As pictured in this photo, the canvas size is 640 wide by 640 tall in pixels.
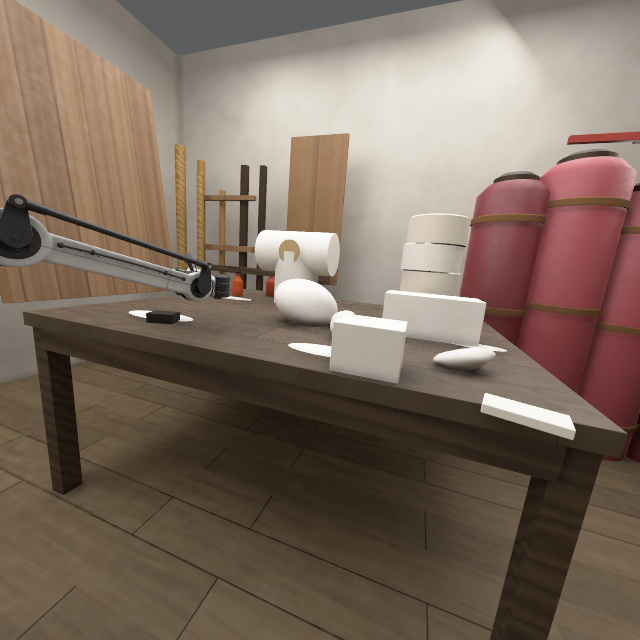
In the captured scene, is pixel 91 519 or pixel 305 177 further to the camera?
pixel 305 177

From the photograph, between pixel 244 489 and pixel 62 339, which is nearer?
pixel 62 339

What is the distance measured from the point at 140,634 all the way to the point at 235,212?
9.979 feet

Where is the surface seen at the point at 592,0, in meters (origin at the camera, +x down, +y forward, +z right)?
(-2.133, 1.894, 1.820)

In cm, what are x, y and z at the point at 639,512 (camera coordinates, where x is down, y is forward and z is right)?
(87.6, 129.1, 145.4)

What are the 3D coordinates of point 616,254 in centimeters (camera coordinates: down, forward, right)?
(-35.8, 155.1, 162.1)

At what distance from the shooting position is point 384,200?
8.259 ft

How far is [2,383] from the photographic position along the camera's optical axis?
2.003 metres

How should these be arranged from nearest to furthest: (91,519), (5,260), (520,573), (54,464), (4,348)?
(5,260) → (520,573) → (91,519) → (54,464) → (4,348)

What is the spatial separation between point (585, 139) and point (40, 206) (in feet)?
7.940

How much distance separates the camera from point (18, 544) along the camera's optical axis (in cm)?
95.1

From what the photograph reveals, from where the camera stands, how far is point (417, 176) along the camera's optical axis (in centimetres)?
240.2

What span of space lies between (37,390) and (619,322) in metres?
3.628

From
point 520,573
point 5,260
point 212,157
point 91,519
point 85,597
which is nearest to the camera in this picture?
point 5,260

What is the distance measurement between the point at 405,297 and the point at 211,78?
10.828 feet

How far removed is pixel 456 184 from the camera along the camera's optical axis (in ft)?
7.605

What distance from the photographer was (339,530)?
109.0 cm

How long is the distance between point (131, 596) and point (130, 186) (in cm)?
177.9

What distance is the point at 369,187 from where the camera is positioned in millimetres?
2541

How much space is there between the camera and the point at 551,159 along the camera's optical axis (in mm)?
2095

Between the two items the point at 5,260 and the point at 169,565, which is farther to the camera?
the point at 169,565

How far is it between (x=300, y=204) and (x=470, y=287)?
152.0 centimetres

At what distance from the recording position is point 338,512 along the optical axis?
1.169 meters
